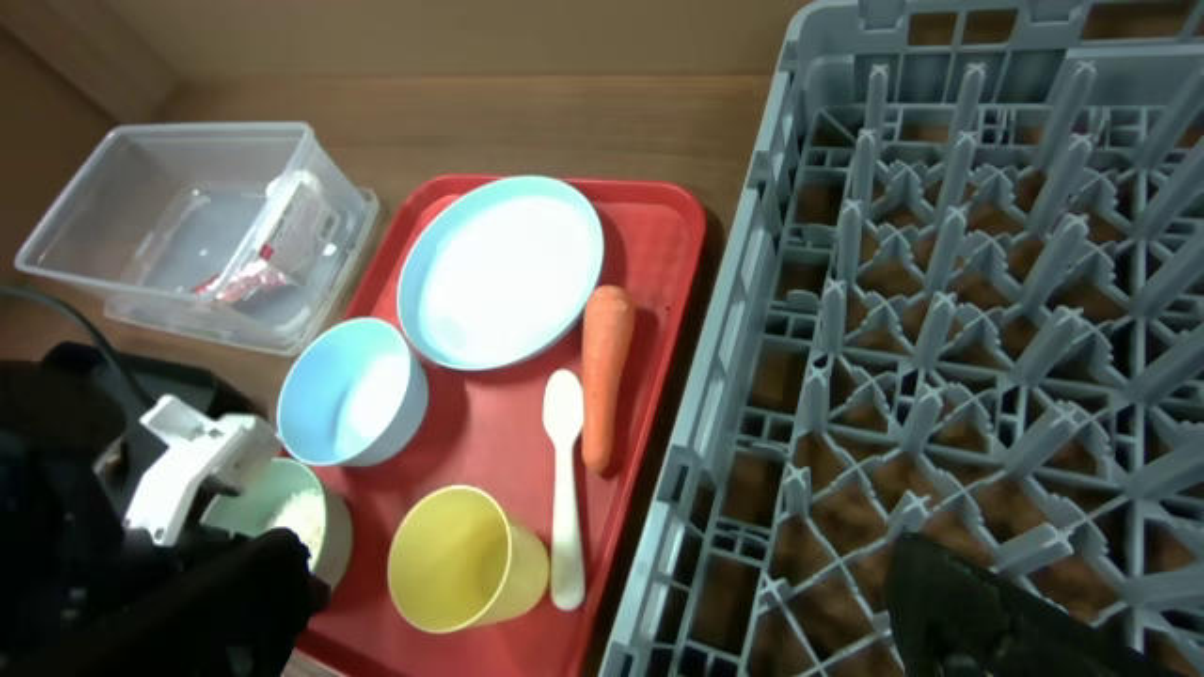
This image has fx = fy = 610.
If the camera had to dodge the small pale blue bowl located at (352, 393), which way should it dodge, right or left?

Right

Poking the small pale blue bowl located at (352, 393) so it moves away from the image's vertical centre line: right or left side?

Right

